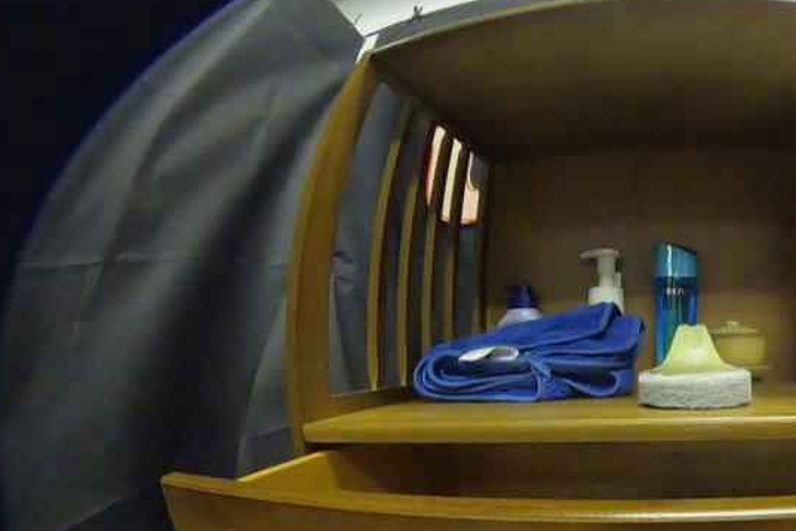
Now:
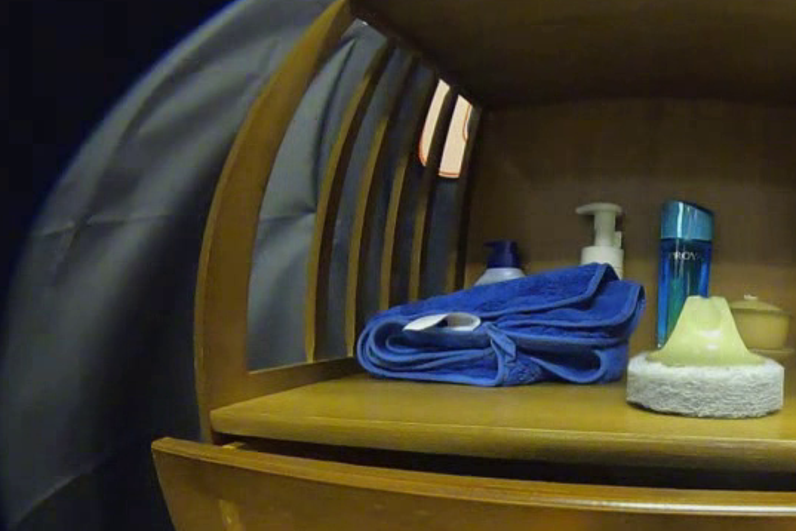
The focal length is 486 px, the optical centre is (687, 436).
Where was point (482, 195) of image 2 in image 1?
[496, 242]
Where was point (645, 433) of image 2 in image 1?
[646, 417]
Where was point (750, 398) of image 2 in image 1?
[726, 394]
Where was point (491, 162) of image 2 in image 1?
[502, 212]
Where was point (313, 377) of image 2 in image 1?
[377, 401]
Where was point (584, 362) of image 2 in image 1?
[603, 380]
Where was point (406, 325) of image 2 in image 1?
[460, 357]
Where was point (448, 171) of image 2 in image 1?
[467, 221]
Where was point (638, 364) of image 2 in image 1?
[644, 377]
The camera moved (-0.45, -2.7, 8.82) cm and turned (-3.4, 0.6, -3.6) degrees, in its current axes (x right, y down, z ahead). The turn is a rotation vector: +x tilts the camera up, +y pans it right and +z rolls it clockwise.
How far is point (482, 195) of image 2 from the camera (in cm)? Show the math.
Same point in image 1: (496, 242)
Lens distortion: too large to triangulate
Depth by eye ≈ 46.9 cm
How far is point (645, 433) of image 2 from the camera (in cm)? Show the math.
Same point in image 1: (646, 417)
Lens distortion: small
With the camera's turn undone = (646, 417) rotated by (3.4, -0.6, 3.6) degrees = (643, 385)
Disparity in y = 385 − 433 = -48 px
Pixels from centre = 385 − 436 = -51 px
Depth = (focal length × move down − pixels from centre × move ahead) / disparity = (486 × (-2.7) − (-51) × 8.82) / (-48) = (-1312.2 − (-449.82)) / (-48) = -862.38 / (-48) = 18.0 cm
